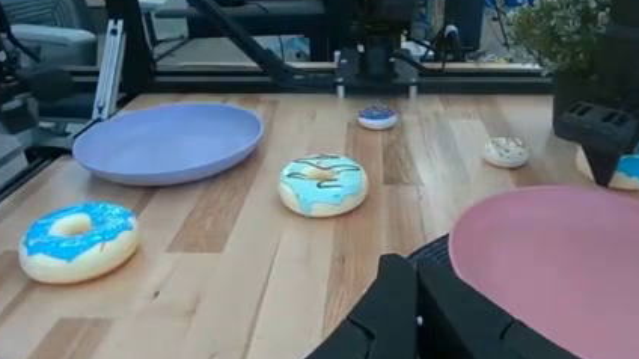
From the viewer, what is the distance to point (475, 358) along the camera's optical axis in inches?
2.41

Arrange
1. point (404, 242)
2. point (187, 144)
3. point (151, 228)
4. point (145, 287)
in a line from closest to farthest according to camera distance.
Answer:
point (145, 287)
point (404, 242)
point (151, 228)
point (187, 144)

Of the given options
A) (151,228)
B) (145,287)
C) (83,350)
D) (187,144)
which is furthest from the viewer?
(187,144)

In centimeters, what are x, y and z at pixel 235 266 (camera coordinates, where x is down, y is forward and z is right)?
(6.5, 37.2, -6.2)

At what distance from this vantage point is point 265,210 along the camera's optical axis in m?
0.442

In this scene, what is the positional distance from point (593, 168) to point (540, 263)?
0.173 m

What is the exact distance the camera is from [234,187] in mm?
482

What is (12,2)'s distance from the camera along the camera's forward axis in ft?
5.786

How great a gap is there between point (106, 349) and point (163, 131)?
0.334m

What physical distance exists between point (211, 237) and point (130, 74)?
0.440 m

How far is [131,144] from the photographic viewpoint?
57.0cm

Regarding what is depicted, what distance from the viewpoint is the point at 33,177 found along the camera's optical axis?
524 millimetres

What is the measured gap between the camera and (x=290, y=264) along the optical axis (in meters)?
0.370

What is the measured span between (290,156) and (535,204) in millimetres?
265

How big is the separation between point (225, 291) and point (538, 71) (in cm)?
62.4

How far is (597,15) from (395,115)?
0.821 ft

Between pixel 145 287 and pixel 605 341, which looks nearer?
pixel 605 341

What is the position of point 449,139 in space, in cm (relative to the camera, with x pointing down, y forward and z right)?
(-4.7, 56.9, 15.5)

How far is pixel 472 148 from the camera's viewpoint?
21.49 inches

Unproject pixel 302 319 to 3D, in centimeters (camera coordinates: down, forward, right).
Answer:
(9.1, 31.8, -1.1)

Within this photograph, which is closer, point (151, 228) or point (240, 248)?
point (240, 248)

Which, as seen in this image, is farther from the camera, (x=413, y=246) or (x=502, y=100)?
(x=502, y=100)

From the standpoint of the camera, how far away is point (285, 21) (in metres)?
1.092
